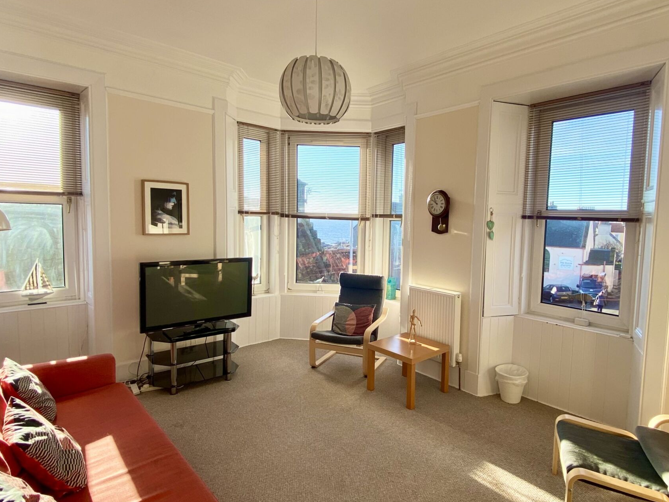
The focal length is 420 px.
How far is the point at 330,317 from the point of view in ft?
15.1

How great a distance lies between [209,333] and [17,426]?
2.10 m

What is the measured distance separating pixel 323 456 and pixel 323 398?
0.85 m

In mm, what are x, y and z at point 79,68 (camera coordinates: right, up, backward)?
(-1981, 1438, -3539)

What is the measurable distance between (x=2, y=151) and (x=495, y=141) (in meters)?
3.81

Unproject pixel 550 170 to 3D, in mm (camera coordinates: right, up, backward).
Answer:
(1813, 672, -3380)

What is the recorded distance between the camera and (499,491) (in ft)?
7.49

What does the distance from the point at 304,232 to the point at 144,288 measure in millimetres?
2001

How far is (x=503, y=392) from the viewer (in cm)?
339

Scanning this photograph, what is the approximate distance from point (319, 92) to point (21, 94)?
254cm

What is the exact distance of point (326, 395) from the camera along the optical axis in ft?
11.8

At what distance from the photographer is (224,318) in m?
4.08

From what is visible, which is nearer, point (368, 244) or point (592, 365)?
point (592, 365)

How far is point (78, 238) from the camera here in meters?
3.80

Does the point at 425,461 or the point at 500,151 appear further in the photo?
the point at 500,151

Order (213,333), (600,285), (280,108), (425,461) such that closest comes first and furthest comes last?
1. (425,461)
2. (600,285)
3. (213,333)
4. (280,108)

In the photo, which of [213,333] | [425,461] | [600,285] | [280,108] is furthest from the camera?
[280,108]

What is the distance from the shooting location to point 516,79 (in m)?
3.20

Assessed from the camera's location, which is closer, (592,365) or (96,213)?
(592,365)

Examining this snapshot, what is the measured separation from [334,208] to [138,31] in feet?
8.31

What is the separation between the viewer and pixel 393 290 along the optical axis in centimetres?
479

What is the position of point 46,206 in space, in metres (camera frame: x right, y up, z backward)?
(-2.31, 0.36, -3.65)

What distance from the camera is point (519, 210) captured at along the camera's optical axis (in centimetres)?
353
